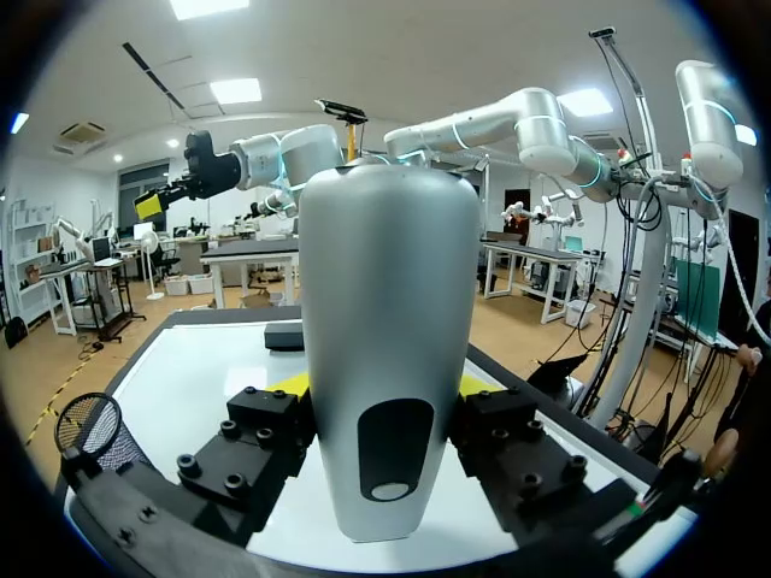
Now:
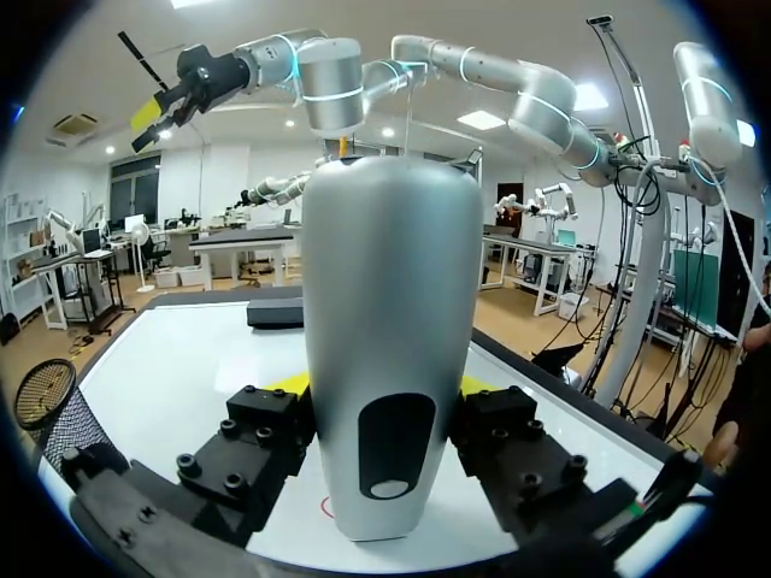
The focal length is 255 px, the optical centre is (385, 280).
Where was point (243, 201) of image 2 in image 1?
[253, 213]
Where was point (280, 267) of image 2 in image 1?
[289, 277]
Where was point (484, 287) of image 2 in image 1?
[492, 294]
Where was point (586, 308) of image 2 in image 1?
[592, 315]
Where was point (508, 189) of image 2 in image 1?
[515, 196]
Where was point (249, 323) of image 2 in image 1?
[267, 346]
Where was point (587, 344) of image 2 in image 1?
[590, 355]
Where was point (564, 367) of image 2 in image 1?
[568, 377]
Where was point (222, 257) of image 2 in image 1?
[232, 266]
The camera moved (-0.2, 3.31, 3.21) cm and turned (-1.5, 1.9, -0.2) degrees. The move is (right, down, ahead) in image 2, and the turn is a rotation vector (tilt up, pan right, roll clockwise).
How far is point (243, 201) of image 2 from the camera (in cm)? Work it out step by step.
Match in image 1: (253, 213)
Lens distortion: too large to triangulate
Estimated depth ~ 155.8 cm
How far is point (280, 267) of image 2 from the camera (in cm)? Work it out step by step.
Match in image 1: (289, 277)
Lens distortion: small
Corrected for the turn = (289, 277) rotated by (1.5, -1.9, 0.2) degrees = (279, 270)
Shift in y = 270 - 267 = 3 px, too small to triangulate
Estimated depth ~ 152.5 cm
